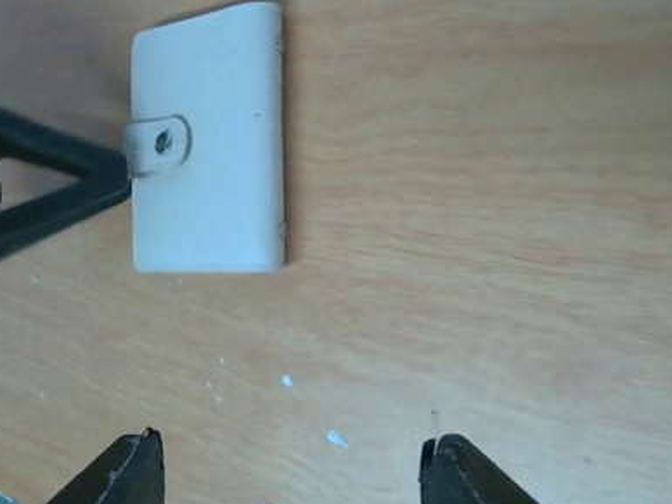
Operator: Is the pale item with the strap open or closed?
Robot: It's closed, with the strap over the front.
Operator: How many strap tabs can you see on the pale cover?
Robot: Just one
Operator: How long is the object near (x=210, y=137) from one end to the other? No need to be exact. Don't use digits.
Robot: ten centimetres
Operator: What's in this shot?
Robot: A wrist-camera view of a wood-grain surface with a pale, snap-strapped booklet or wallet, a black angled piece beside it and dark gripper tips at the bottom edge.
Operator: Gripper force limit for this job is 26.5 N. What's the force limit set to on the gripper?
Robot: It's set to 26.5 N.
